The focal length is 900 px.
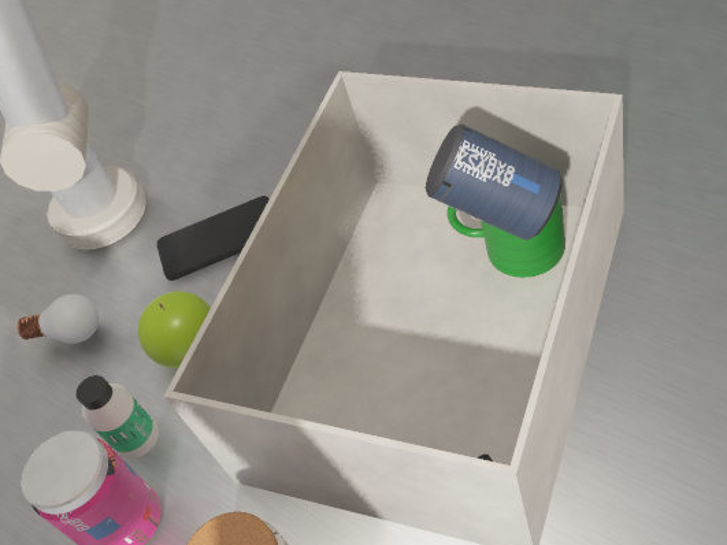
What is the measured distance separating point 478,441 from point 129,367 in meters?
0.399

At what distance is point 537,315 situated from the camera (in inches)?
36.09

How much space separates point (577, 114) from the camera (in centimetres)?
87.9

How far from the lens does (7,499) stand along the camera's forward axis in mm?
940

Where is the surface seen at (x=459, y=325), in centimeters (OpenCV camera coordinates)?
(9.9, 5.5, 93.3)

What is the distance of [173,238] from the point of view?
1099mm

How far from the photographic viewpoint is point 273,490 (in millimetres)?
869

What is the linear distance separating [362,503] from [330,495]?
3.1 centimetres

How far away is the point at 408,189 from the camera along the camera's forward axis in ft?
3.497

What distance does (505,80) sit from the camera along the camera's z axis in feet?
3.763

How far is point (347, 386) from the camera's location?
92.0 cm

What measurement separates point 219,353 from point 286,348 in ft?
0.418

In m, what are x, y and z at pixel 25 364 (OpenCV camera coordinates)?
(-0.377, 0.103, 1.043)

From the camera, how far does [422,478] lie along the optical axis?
71.0cm

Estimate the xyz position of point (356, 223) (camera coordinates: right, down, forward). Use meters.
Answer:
(-0.008, -0.056, 1.048)

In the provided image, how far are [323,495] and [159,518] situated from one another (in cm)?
16.8
